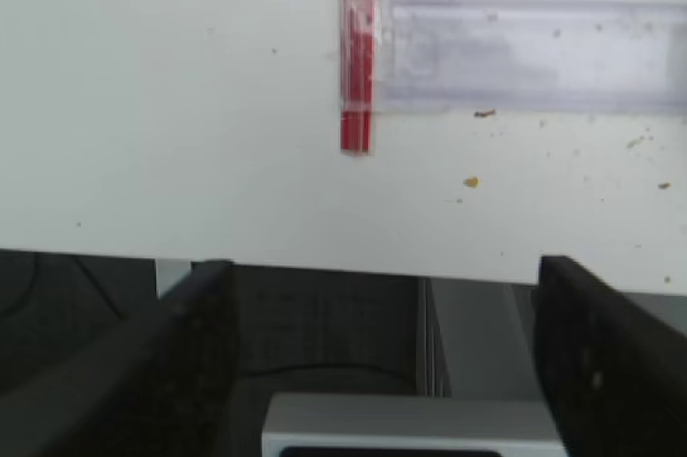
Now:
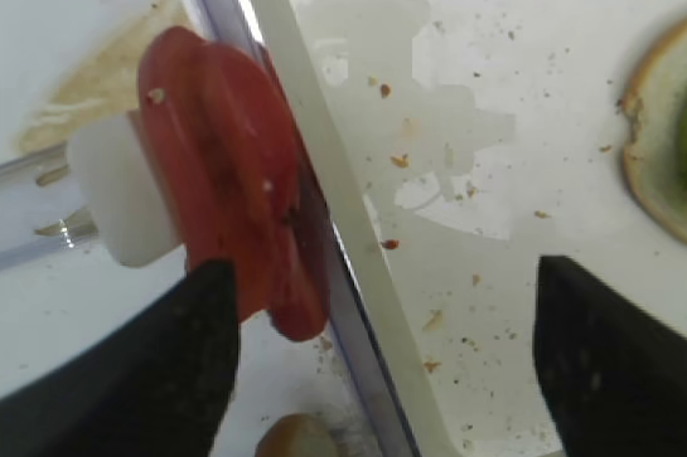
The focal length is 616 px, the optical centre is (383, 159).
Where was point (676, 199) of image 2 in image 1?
out of view
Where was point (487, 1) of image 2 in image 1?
out of view
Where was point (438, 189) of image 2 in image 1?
out of view
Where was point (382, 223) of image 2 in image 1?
out of view
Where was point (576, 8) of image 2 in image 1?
out of view
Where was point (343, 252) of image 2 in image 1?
out of view
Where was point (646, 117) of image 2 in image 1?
out of view
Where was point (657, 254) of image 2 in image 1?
out of view
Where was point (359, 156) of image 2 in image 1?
out of view
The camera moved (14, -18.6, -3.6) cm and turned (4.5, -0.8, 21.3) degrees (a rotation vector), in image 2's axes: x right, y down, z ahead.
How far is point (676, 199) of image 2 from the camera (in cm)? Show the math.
Same point in image 1: out of view, so can't triangulate
Estimated depth: about 19.5 cm
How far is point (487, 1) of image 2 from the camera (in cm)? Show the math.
Same point in image 1: out of view, so can't triangulate
Estimated depth: about 20.0 cm
